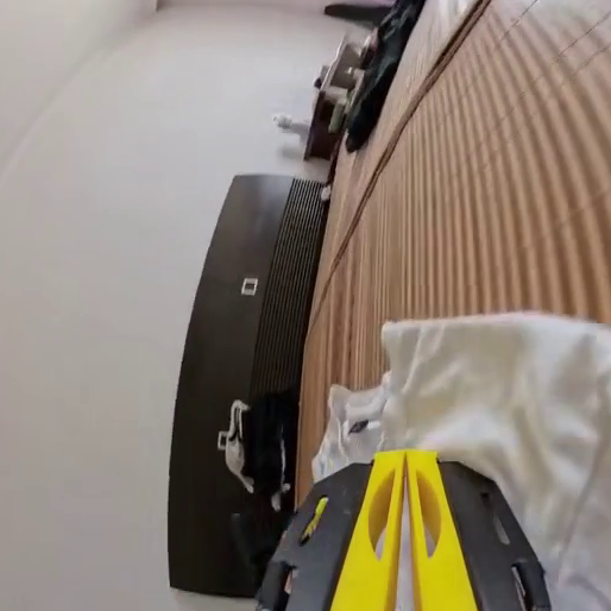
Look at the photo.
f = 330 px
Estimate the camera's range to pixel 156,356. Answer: Pixel 156,356 sits about 173 cm away.
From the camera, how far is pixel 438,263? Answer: It's about 18 cm away.
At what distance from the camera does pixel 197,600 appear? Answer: The depth is 120 cm.
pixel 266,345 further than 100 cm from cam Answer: Yes.
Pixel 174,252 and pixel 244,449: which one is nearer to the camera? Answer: Pixel 244,449 is the nearer one.
